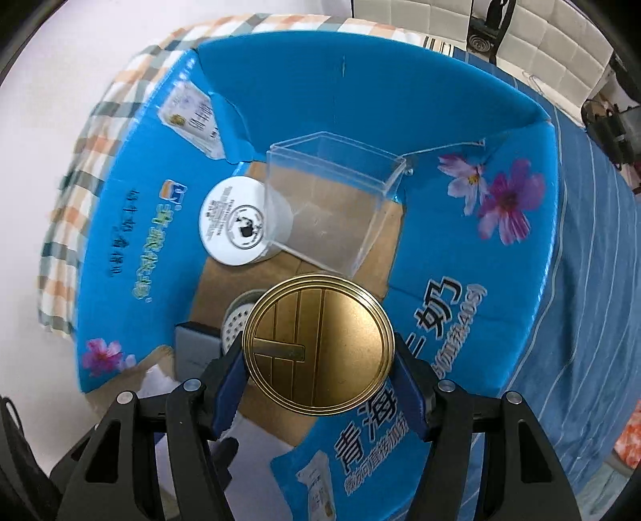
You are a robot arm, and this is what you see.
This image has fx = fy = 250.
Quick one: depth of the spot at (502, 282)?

90 mm

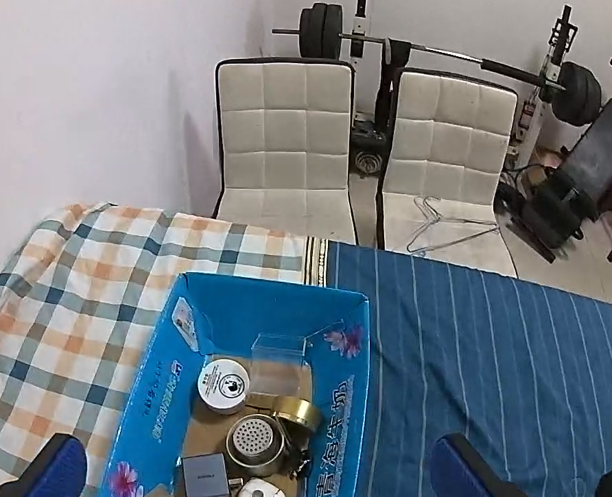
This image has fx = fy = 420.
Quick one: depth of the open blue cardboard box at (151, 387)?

460 mm

